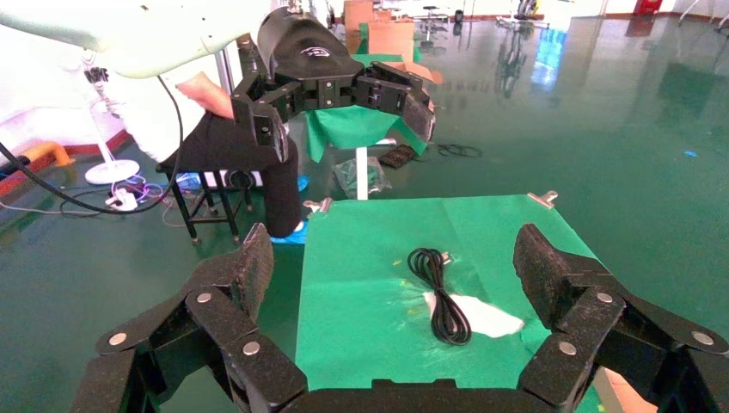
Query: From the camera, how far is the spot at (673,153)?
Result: 2.46 m
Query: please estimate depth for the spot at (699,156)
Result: 2.42 m
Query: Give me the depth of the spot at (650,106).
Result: 3.15 m
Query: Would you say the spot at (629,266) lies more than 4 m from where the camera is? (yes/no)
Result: no
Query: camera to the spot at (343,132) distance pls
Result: 1.66 m
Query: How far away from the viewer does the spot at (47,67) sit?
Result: 2.01 m
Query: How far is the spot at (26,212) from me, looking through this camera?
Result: 2.13 m
